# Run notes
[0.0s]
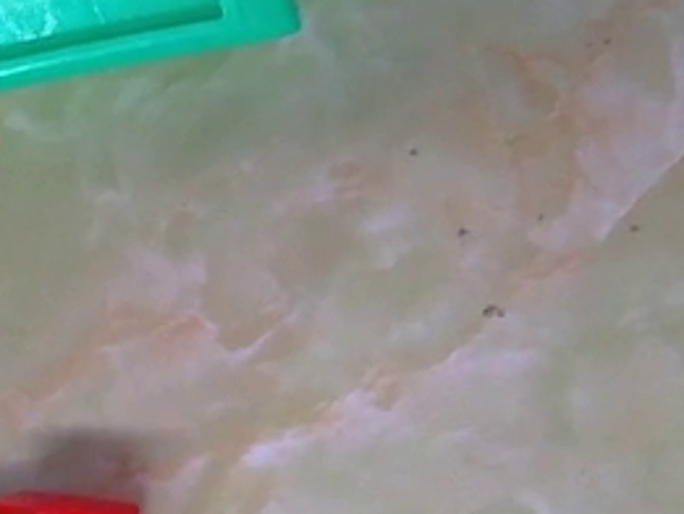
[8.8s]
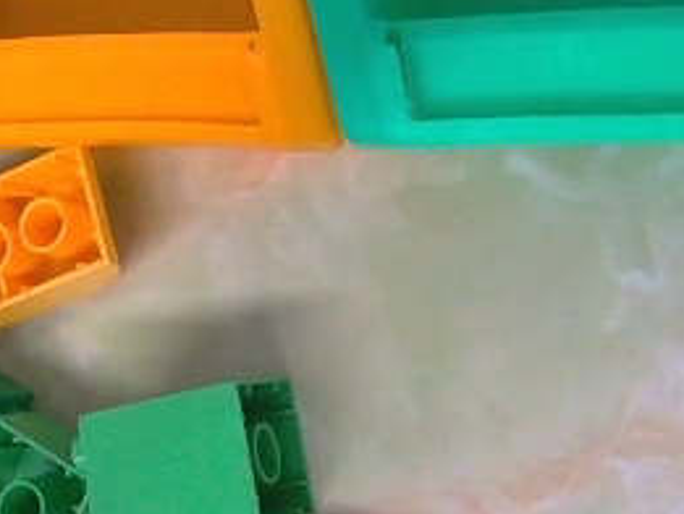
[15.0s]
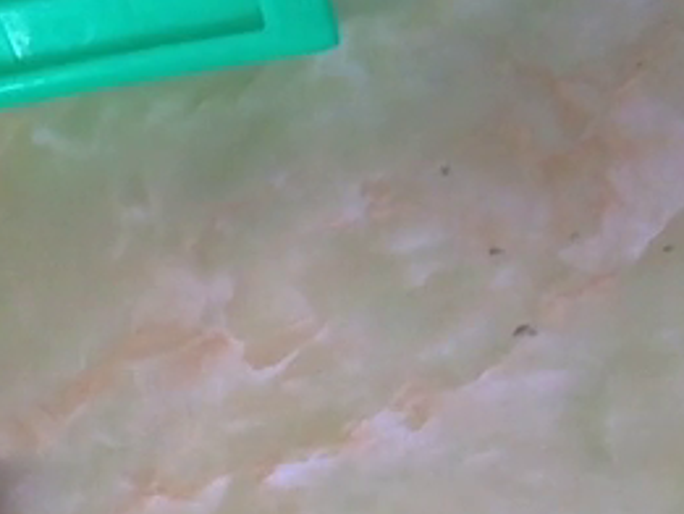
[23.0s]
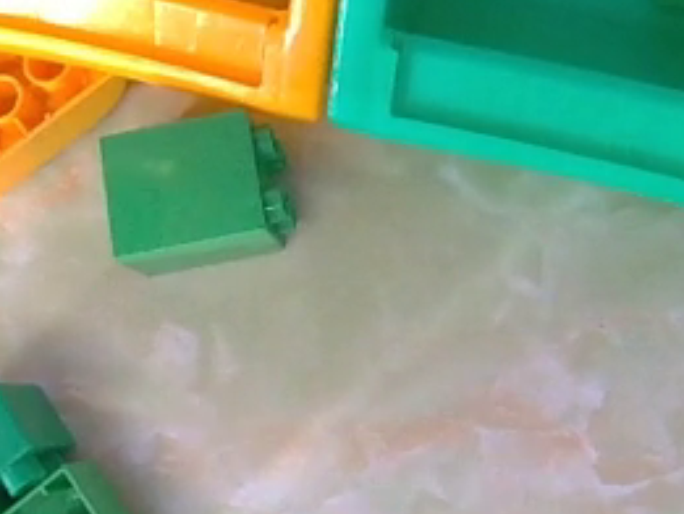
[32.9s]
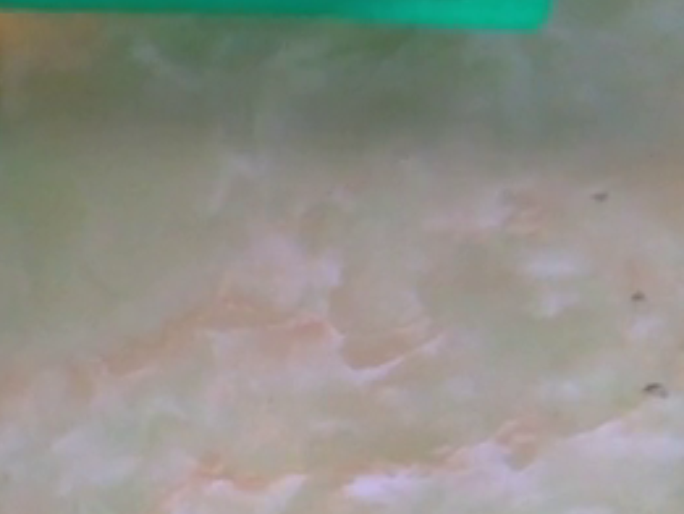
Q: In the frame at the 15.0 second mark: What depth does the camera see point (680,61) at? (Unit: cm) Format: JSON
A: {"result_cm": 23.7}
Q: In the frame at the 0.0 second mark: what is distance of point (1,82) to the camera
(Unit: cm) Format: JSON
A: {"result_cm": 23.9}
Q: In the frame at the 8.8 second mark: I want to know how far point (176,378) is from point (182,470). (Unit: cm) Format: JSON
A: {"result_cm": 4.0}
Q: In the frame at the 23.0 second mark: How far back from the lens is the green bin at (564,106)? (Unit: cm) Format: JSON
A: {"result_cm": 23.4}
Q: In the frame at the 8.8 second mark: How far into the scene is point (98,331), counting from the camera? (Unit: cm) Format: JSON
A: {"result_cm": 26.3}
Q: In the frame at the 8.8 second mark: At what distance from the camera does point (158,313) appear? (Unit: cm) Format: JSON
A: {"result_cm": 25.8}
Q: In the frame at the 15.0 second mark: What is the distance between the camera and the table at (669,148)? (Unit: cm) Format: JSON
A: {"result_cm": 23.4}
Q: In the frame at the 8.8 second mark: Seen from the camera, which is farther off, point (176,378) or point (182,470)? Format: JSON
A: {"result": "point (176,378)"}
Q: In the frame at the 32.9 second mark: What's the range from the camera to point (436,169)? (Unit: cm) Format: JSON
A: {"result_cm": 22.7}
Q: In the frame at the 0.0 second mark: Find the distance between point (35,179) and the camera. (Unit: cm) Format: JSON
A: {"result_cm": 26.9}
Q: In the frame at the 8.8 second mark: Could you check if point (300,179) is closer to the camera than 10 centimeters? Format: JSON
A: {"result": false}
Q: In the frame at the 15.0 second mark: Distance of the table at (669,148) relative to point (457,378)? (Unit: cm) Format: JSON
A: {"result_cm": 7.2}
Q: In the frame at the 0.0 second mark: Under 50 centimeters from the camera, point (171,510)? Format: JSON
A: {"result": true}
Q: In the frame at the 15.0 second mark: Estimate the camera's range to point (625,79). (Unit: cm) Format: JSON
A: {"result_cm": 23.9}
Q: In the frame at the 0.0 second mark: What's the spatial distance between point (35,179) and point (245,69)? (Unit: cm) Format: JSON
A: {"result_cm": 6.4}
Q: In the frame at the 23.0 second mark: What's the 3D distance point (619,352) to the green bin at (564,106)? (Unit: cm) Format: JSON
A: {"result_cm": 7.0}
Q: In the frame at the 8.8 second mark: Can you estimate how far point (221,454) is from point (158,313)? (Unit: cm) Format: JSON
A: {"result_cm": 5.4}
